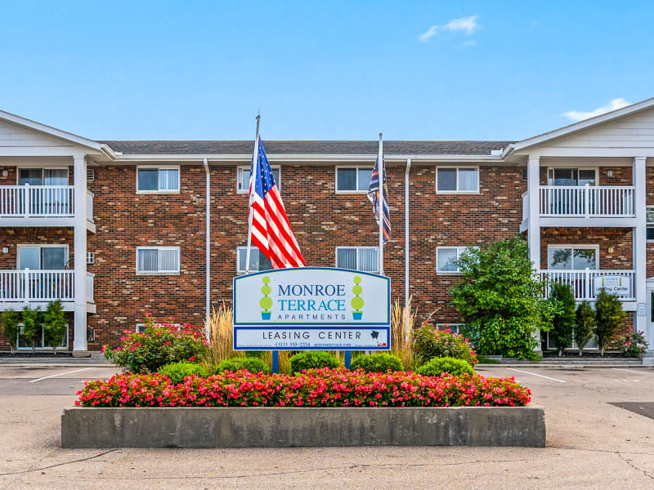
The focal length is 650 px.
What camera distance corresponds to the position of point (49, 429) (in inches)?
337

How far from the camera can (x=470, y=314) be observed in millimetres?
19738

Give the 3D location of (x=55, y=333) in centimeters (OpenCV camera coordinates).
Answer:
(-809, 264, 1919)

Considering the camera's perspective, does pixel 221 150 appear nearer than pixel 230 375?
No

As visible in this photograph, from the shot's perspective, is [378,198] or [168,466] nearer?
[168,466]

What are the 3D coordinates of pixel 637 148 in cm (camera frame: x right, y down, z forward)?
(960, -300, 2035)

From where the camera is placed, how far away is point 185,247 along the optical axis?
20.9 meters

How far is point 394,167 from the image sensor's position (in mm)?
21302

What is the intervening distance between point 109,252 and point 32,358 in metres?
3.97

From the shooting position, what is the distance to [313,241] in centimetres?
2101

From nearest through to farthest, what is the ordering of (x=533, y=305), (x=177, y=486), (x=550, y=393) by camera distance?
(x=177, y=486), (x=550, y=393), (x=533, y=305)

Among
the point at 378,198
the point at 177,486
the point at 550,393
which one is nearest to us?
the point at 177,486

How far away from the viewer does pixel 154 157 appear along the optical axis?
2048 centimetres

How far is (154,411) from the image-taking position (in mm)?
7459

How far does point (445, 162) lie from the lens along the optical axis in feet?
69.3

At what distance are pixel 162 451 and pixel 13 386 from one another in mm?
7667

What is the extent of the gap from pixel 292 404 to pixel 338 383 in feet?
2.00

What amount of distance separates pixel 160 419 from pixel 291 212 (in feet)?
45.8

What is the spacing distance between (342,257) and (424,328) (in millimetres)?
11061

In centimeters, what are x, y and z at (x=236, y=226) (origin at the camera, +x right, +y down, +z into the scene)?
(-292, -60, 2099)

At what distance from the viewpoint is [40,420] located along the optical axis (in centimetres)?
924

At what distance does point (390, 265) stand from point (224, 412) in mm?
13827

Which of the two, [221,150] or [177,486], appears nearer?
[177,486]
